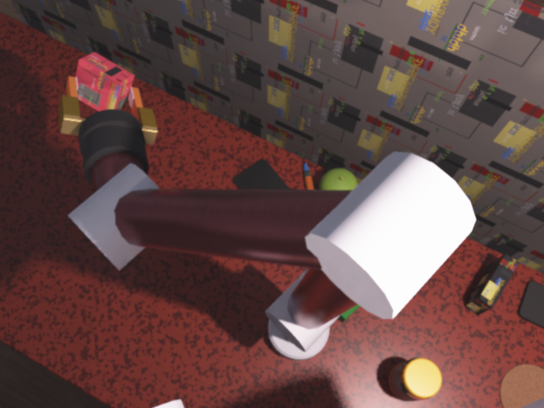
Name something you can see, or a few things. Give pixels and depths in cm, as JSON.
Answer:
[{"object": "jar", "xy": [415, 379], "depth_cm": 83.3}, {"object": "box", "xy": [492, 285], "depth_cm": 92.0}]

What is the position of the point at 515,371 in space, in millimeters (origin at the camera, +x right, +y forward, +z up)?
(405, 938, -278)

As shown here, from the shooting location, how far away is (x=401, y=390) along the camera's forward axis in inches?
33.85

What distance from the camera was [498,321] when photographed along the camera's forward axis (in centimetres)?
97.1

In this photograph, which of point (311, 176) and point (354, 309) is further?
point (311, 176)

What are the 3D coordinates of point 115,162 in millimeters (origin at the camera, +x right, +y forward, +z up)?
(-169, 605, 44)

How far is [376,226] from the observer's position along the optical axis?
0.345 m

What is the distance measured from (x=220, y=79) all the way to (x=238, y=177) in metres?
0.434

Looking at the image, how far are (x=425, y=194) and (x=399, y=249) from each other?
0.040m

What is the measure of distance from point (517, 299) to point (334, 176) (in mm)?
383

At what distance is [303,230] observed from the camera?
0.395 metres

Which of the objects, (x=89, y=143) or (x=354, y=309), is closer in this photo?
(x=89, y=143)

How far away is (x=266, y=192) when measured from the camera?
44.1cm

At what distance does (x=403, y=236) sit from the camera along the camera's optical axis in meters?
0.343

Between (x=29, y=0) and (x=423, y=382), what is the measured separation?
4.600 ft

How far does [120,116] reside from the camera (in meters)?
0.651

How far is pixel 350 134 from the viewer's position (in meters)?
1.313
